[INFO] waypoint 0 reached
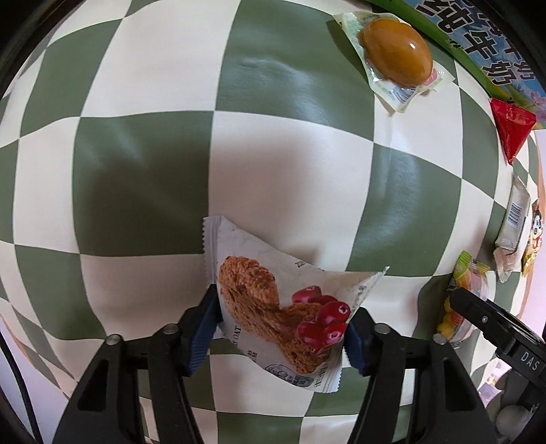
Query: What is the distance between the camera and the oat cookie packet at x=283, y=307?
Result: 3.3 inches
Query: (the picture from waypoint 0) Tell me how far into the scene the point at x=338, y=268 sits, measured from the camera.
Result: 5.5 inches
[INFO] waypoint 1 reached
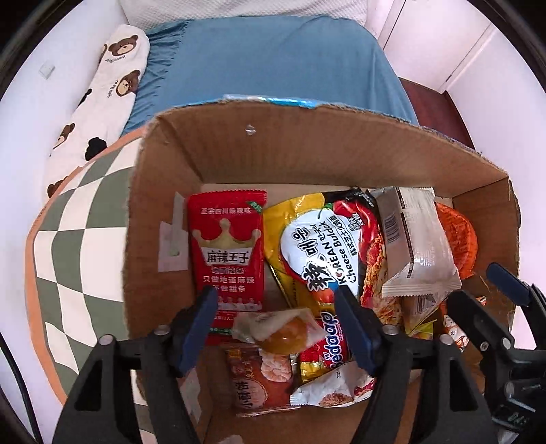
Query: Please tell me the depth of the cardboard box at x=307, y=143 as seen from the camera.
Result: 4.9 inches
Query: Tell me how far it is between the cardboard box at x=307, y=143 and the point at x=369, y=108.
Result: 27.2 inches
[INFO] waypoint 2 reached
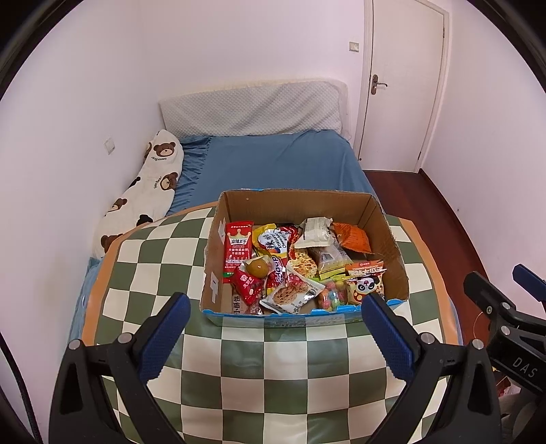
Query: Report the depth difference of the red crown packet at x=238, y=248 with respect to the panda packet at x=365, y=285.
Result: 4.0 inches
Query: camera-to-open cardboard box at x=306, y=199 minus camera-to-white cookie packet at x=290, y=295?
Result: 3.7 inches
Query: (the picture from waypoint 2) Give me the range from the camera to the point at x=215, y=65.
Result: 48.9 inches
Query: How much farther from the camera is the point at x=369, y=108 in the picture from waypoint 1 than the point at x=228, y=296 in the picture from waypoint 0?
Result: 19.9 inches
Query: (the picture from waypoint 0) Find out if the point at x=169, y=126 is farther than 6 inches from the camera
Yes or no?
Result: no
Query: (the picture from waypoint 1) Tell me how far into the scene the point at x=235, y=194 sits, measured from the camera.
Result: 5.9 inches
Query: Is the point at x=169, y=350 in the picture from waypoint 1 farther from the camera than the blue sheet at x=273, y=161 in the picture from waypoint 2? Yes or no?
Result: no
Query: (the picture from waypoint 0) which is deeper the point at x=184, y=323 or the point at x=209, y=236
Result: the point at x=209, y=236
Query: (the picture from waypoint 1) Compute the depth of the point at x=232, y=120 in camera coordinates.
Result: 3.9 inches
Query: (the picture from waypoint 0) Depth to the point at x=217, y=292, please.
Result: 3.9 inches
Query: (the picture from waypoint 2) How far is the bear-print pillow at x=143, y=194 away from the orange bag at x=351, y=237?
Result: 46.5 inches
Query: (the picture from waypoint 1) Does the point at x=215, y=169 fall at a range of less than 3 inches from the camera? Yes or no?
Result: no
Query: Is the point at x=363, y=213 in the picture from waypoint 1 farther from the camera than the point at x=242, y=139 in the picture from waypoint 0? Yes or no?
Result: yes
